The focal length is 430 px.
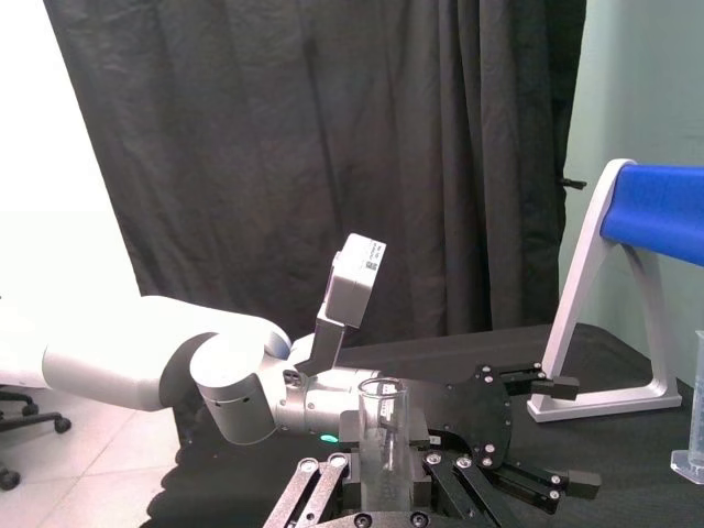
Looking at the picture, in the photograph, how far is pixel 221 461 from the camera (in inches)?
18.99

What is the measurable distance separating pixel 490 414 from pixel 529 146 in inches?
24.45

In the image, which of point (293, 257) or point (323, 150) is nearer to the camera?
point (323, 150)

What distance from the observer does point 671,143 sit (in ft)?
2.77

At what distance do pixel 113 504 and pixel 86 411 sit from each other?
2.513ft

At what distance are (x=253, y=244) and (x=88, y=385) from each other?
879 mm

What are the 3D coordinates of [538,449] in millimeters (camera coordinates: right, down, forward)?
(187, 183, 441)

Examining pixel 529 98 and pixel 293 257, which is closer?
pixel 529 98

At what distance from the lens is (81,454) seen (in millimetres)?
1734

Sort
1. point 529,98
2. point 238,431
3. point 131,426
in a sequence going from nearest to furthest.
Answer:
point 238,431 < point 529,98 < point 131,426

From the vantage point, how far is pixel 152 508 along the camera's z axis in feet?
1.40

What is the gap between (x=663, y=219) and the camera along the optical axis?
35.1 centimetres

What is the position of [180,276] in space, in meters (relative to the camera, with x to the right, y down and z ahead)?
(-0.519, 0.017, 1.278)

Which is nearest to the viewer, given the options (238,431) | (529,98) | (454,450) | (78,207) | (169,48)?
(454,450)

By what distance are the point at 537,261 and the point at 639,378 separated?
33.0 cm

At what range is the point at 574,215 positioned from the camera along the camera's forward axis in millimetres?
1186

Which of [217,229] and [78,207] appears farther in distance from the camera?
[78,207]

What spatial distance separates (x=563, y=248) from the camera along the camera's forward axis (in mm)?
1257

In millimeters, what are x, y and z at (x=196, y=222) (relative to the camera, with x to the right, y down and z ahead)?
(-453, -137, 1224)

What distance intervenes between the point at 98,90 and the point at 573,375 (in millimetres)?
1289

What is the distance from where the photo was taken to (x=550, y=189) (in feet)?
2.65

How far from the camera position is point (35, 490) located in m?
1.57

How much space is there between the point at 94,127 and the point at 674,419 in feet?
4.53
